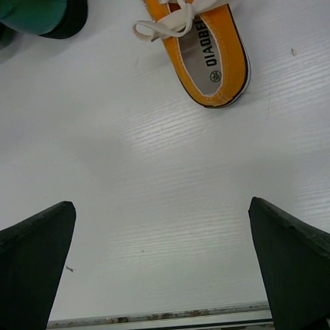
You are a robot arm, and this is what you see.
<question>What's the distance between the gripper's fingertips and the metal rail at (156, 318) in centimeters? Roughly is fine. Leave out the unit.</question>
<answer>28</answer>
